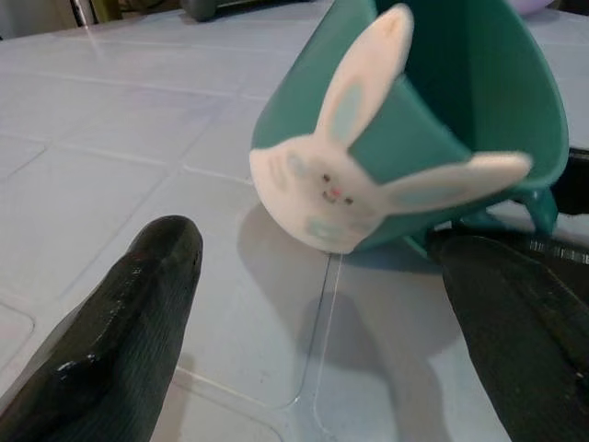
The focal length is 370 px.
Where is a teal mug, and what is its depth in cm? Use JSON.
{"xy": [414, 117], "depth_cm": 8.3}
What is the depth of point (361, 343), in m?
0.134
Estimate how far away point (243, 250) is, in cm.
17.2
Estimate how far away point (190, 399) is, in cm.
12.1
